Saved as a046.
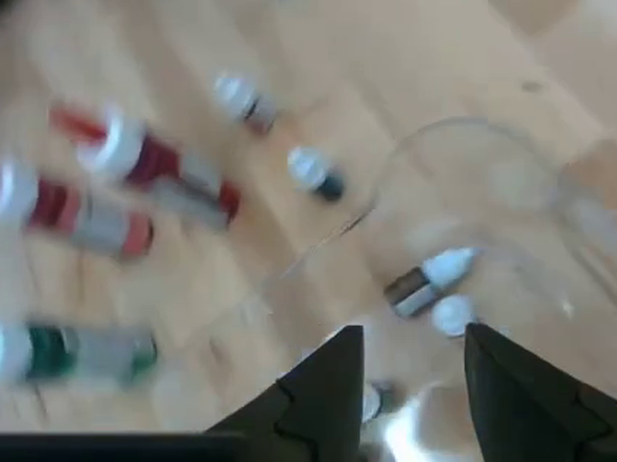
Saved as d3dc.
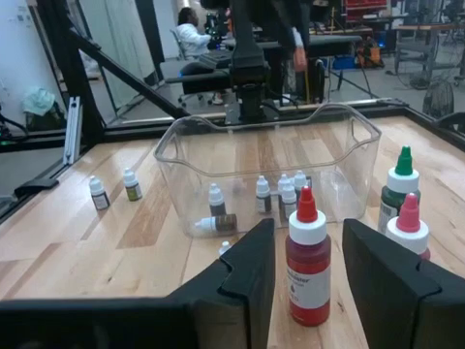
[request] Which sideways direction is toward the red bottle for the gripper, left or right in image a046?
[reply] Left
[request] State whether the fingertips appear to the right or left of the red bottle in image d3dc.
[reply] Left
